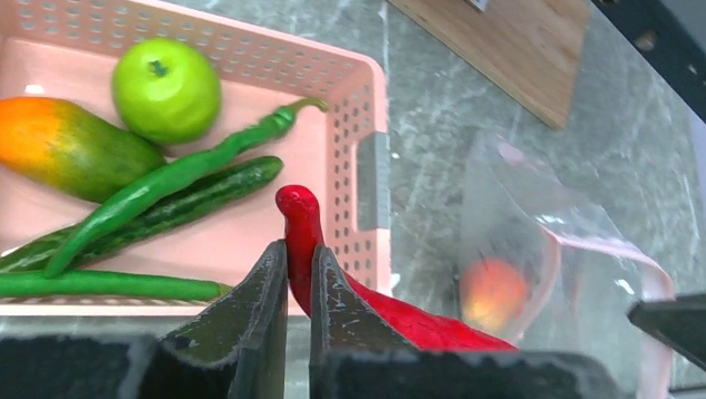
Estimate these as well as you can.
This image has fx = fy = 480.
point (641, 30) depth estimate (mm) ... 345
camera depth of point (157, 261) (mm) ... 364
point (669, 256) depth estimate (mm) ... 717
point (202, 256) depth value (mm) ... 381
point (230, 59) depth (from camera) (mm) ... 385
point (266, 388) distance from viewpoint (mm) ... 57
point (563, 84) z distance from camera (mm) ... 650
